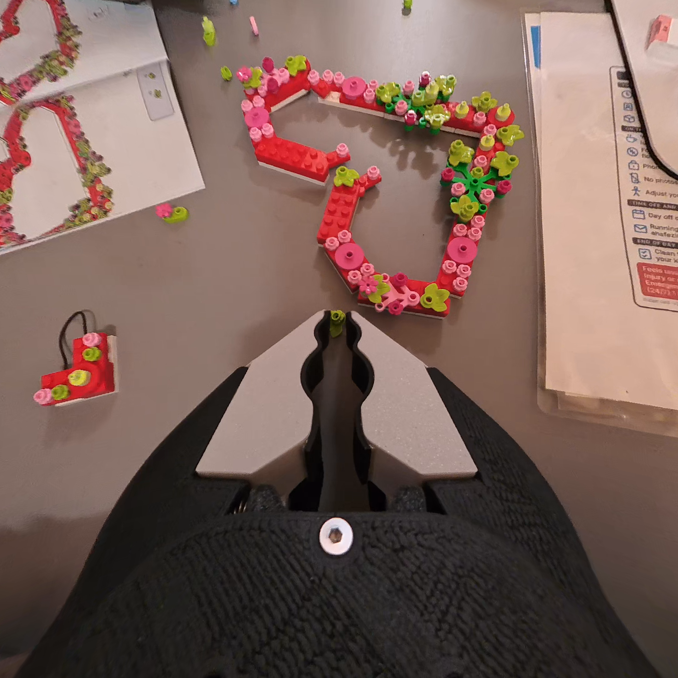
Which of the two, the spot at (229,481) or the spot at (568,216), is further from the camera?
A: the spot at (568,216) B: the spot at (229,481)
A
does the spot at (550,225) sit further than 7 centimetres away from the lens
A: Yes B: No
A
Measured from the camera, is the spot at (336,473) farther than the spot at (250,402)?
A: Yes B: No
A
Please report the distance between the lens and the spot at (624,524).
A: 5 centimetres B: 3 centimetres C: 13 centimetres D: 8 centimetres
C
Find the depth of the spot at (120,444).
A: 15 centimetres B: 10 centimetres
A
What is the distance between the spot at (250,402) and the spot at (624,524), measured point to point?
A: 18 centimetres B: 2 centimetres C: 4 centimetres D: 9 centimetres
A
How far apart are the spot at (120,444) and the spot at (550,225) in real space, point to point?
A: 54 centimetres B: 38 centimetres C: 75 centimetres D: 27 centimetres
D
